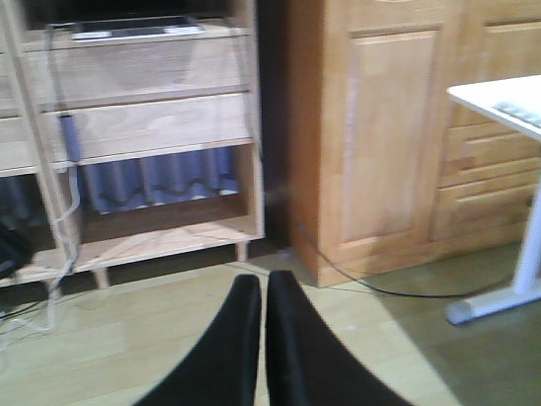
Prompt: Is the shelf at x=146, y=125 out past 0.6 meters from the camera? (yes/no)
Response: yes

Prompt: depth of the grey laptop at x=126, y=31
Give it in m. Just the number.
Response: 1.20

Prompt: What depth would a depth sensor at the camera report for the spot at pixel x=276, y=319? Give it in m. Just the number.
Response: 0.10

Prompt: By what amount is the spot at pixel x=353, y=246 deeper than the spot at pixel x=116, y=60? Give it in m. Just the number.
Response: 0.31

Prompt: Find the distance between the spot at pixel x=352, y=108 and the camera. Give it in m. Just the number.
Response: 1.26

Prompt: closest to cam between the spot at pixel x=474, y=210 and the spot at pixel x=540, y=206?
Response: spot at pixel x=540, y=206

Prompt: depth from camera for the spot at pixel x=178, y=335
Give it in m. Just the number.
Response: 1.37

